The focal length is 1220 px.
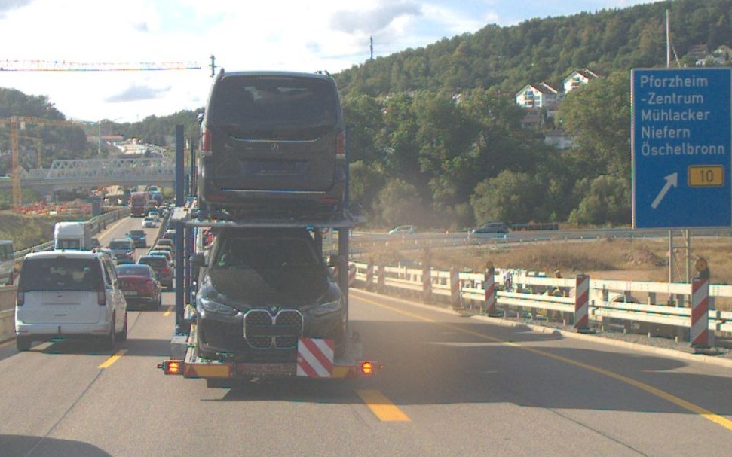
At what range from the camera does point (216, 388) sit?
15051 millimetres

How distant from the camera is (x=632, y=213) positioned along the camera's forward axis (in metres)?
24.2

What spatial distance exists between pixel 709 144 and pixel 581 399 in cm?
1156

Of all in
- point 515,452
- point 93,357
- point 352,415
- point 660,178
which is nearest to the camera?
point 515,452

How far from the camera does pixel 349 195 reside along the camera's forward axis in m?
17.7

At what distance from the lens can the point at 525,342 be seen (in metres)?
24.1

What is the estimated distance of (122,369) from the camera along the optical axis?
1852cm

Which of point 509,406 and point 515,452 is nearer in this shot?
point 515,452

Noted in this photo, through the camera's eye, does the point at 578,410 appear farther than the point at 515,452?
Yes

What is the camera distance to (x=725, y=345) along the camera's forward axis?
70.5 feet

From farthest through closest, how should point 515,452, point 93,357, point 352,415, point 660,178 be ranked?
point 660,178, point 93,357, point 352,415, point 515,452

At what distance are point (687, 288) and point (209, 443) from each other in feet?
39.0

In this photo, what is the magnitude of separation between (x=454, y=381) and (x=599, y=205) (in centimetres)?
892

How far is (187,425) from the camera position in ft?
38.9

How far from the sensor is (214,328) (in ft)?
46.9

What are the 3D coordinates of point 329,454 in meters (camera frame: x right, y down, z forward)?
(-0.31, 1.81, 10.15)

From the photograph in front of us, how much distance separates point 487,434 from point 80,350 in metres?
13.3

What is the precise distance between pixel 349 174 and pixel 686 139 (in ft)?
30.9

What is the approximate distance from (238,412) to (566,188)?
12739 mm

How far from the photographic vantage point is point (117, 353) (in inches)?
855

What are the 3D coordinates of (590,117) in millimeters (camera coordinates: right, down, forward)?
(4408, -2083, 24456)

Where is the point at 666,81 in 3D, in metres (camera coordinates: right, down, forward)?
(5.82, -2.71, 24.29)
